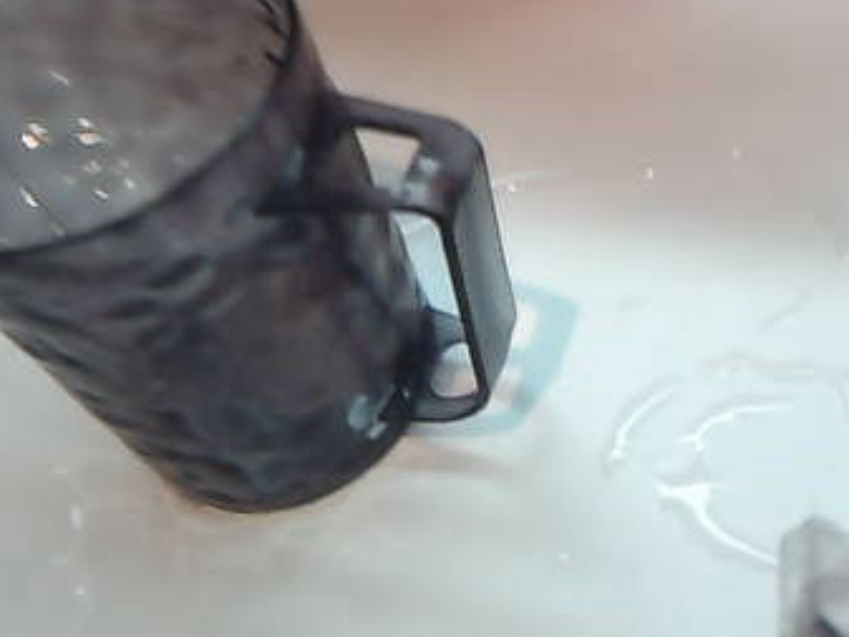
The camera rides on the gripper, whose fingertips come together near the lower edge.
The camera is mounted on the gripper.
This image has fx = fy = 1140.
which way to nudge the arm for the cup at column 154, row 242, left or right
left
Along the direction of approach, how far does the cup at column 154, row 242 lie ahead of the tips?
8.4 cm
